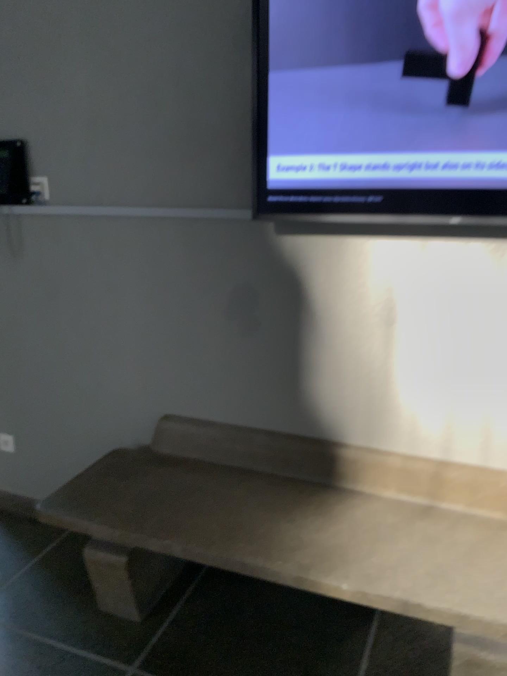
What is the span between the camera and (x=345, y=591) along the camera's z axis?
154cm

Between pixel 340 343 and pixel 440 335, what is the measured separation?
0.33m

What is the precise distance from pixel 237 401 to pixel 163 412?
0.34 metres

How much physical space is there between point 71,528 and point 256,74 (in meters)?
1.59

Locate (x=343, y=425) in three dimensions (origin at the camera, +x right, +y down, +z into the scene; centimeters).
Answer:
(32, 32, 204)

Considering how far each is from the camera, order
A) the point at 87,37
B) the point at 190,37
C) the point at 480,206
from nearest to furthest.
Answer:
1. the point at 480,206
2. the point at 190,37
3. the point at 87,37

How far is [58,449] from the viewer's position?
2598 mm

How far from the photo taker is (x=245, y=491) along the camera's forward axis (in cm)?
202

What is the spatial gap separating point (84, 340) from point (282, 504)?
1.07 m

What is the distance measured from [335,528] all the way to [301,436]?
399 millimetres

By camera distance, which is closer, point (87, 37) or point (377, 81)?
point (377, 81)

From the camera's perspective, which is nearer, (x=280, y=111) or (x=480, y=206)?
(x=480, y=206)

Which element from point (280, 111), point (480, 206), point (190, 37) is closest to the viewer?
point (480, 206)

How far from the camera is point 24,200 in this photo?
2.29 m

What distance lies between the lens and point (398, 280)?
1840 millimetres

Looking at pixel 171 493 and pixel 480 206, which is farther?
pixel 171 493

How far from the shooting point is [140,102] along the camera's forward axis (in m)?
2.02

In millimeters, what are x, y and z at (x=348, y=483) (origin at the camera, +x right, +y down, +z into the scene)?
(333, 522, 2025)

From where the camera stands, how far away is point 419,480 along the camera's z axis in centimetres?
194

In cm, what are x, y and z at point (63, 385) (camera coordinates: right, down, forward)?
(-83, 22, 249)

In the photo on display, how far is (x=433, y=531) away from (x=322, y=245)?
97 centimetres

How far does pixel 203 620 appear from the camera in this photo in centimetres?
202

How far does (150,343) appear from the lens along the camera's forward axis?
2.26 m
